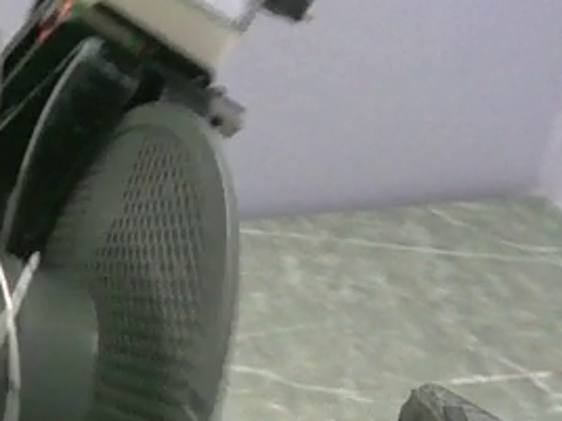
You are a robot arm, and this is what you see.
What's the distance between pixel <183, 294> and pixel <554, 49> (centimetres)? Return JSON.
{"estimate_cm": 83.2}
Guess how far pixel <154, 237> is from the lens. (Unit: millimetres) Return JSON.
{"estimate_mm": 236}
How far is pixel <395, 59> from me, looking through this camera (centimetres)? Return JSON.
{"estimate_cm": 92.5}
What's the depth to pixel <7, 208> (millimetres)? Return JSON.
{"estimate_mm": 323}
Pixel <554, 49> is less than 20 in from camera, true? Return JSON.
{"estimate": false}
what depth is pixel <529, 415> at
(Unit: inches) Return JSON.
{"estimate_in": 27.6}
